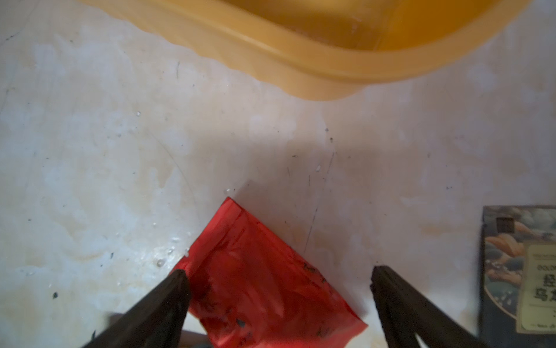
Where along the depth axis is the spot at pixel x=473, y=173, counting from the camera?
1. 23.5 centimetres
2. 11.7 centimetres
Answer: 2. 11.7 centimetres
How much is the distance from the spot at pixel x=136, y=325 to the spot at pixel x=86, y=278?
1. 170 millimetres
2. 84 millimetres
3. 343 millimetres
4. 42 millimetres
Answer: 2. 84 millimetres
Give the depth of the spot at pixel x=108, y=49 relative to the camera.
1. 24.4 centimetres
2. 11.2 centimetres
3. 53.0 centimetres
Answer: 2. 11.2 centimetres
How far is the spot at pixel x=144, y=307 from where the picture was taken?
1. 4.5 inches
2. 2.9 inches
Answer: 2. 2.9 inches
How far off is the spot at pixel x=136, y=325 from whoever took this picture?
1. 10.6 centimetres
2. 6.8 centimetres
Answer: 2. 6.8 centimetres
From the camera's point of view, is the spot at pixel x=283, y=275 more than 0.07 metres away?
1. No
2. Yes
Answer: 2. Yes
